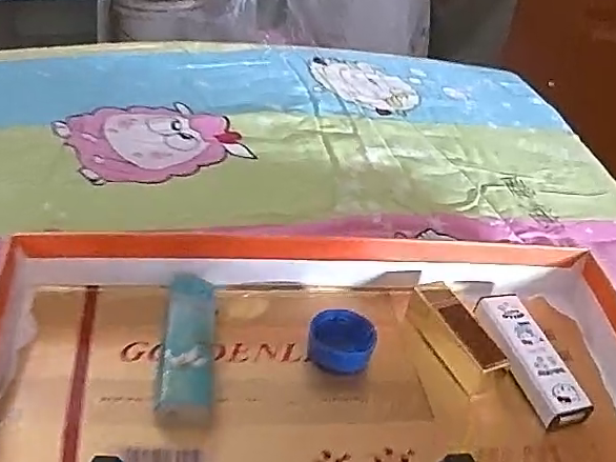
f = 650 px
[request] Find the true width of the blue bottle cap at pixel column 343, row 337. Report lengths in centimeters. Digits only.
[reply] 3
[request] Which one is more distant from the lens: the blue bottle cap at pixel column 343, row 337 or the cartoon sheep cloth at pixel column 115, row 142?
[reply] cartoon sheep cloth
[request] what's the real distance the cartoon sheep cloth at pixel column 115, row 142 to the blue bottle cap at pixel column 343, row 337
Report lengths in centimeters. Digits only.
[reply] 22
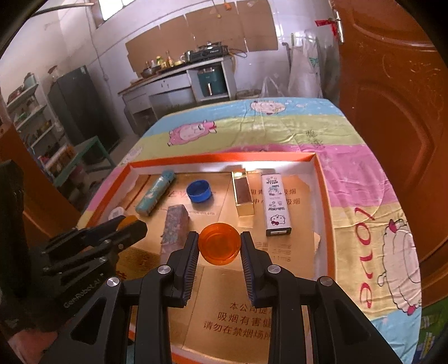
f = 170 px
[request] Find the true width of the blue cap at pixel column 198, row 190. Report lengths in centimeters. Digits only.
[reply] 3
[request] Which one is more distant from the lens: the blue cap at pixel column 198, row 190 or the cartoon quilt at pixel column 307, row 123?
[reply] cartoon quilt
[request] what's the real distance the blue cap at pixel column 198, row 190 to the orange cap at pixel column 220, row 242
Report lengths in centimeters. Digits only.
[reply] 11
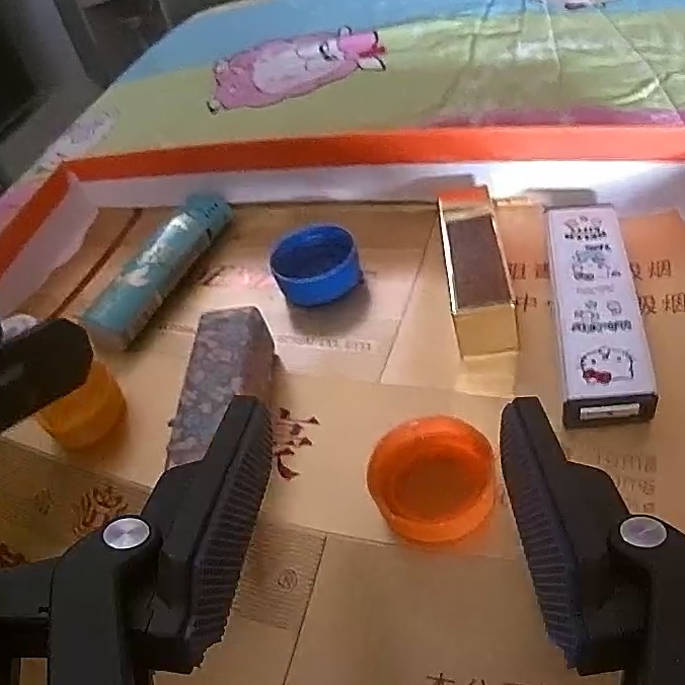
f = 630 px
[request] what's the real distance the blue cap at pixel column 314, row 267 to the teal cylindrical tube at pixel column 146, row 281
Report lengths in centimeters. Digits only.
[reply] 7
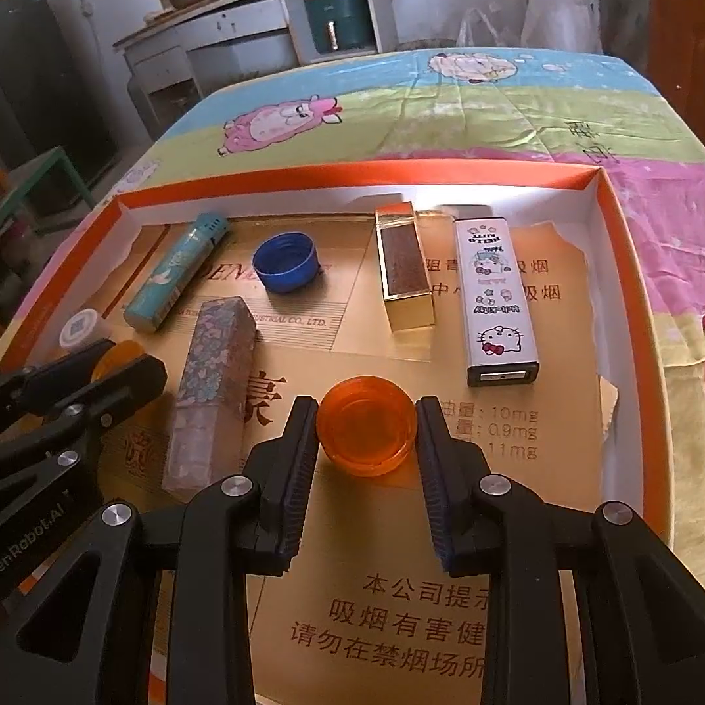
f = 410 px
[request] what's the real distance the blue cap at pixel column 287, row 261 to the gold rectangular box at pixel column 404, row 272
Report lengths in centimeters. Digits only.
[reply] 6
